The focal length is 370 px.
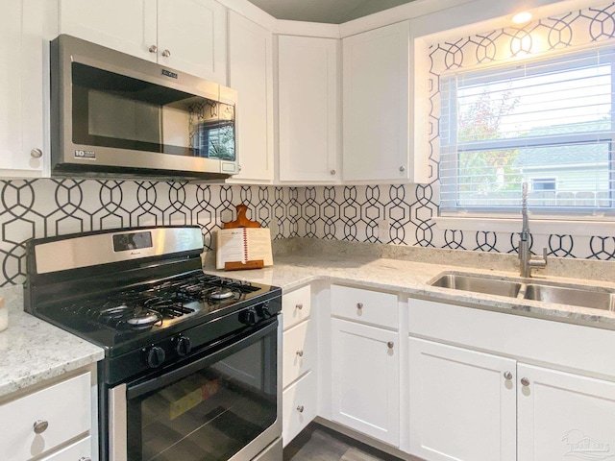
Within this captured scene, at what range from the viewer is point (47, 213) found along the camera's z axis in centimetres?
148

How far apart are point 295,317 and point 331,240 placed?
0.92 m

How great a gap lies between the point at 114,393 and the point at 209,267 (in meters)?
1.13

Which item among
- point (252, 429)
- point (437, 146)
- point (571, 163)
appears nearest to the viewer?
point (252, 429)

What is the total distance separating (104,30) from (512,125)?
6.43 feet

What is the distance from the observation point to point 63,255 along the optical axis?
4.71 ft

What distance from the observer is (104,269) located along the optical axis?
5.10 ft

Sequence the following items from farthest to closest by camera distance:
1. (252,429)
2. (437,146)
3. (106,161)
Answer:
(437,146) > (252,429) > (106,161)

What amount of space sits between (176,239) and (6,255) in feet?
2.15

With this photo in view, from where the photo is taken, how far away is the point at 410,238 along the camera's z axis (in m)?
2.34

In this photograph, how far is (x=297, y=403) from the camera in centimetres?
188

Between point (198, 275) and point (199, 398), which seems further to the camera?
point (198, 275)

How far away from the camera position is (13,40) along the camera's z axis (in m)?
1.13

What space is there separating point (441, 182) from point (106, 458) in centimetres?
204

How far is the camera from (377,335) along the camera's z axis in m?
1.82

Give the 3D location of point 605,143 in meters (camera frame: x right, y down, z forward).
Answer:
(1.43, -0.42, 1.78)

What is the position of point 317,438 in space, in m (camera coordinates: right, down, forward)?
(0.06, 1.15, 2.05)

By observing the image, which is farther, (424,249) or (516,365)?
(424,249)

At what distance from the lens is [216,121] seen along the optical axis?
1.66m

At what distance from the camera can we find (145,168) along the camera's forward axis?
140 cm

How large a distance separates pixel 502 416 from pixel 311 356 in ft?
2.98

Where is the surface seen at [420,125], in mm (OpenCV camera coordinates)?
(639, -596, 2107)

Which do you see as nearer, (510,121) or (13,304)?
(13,304)
